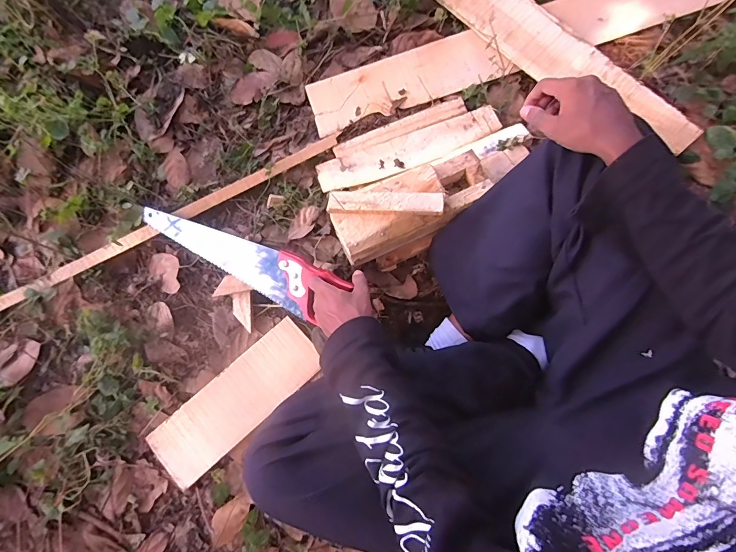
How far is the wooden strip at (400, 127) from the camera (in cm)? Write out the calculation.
Opposite edges: (332, 151), (464, 104)
Physical size ~ 26.7 cm
Size in pixels = sqrt((464 - 332)**2 + (151 - 104)**2) = 140 px
Focal length ~ 390 px
Depth = focal length * physical size / size in pixels = 390 * 26.7 / 140 = 74.4 cm
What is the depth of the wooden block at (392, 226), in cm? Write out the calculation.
Opposite edges: (336, 235), (442, 186)
Physical size ~ 19.3 cm
Size in pixels = sqrt((442 - 336)**2 + (235 - 186)**2) = 117 px
Depth = focal length * physical size / size in pixels = 390 * 19.3 / 117 = 64.3 cm
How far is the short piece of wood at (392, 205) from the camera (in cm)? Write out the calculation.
Opposite edges: (328, 200), (444, 204)
Physical size ~ 18.1 cm
Size in pixels = sqrt((444 - 328)**2 + (204 - 200)**2) = 116 px
Depth = focal length * physical size / size in pixels = 390 * 18.1 / 116 = 60.9 cm
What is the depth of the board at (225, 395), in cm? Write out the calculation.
Opposite edges: (163, 466), (309, 338)
Physical size ~ 33.4 cm
Size in pixels = sqrt((309 - 163)**2 + (466 - 338)**2) = 194 px
Depth = focal length * physical size / size in pixels = 390 * 33.4 / 194 = 67.1 cm
